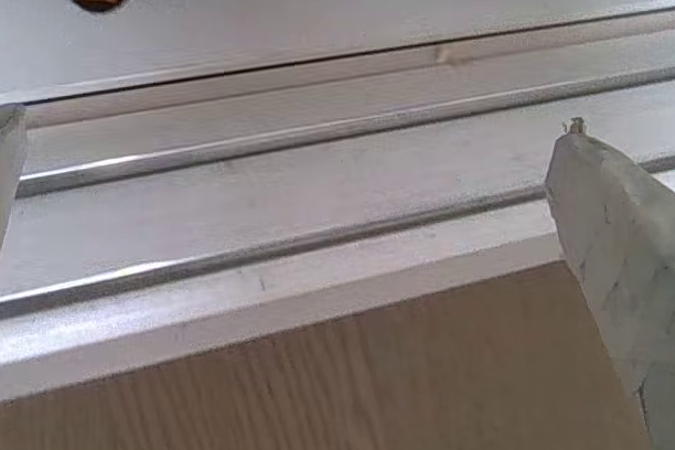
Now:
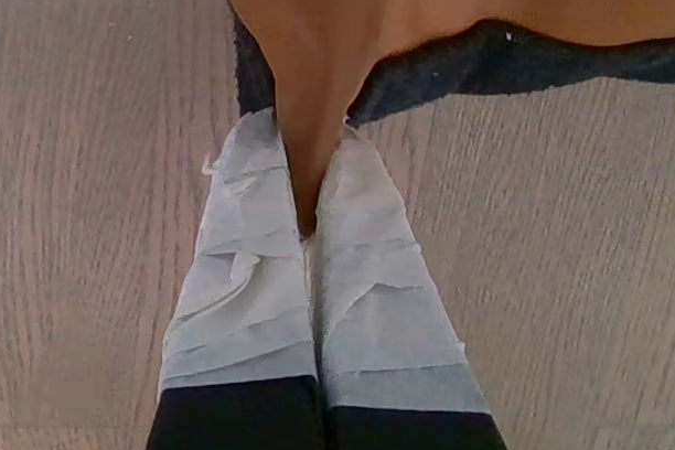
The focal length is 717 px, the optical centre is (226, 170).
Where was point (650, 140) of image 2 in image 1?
[580, 327]
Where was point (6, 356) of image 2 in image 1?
out of view
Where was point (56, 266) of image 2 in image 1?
out of view
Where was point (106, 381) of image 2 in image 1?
out of view
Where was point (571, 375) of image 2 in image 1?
out of view
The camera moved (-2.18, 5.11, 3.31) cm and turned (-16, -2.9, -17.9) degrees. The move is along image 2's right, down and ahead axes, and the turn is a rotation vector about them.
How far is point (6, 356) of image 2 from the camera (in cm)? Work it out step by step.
Match in image 1: out of view, so can't triangulate
Estimated depth ≈ 33.3 cm
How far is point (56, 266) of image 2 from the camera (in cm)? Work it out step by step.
Match in image 1: out of view, so can't triangulate
Estimated depth ≈ 32.5 cm
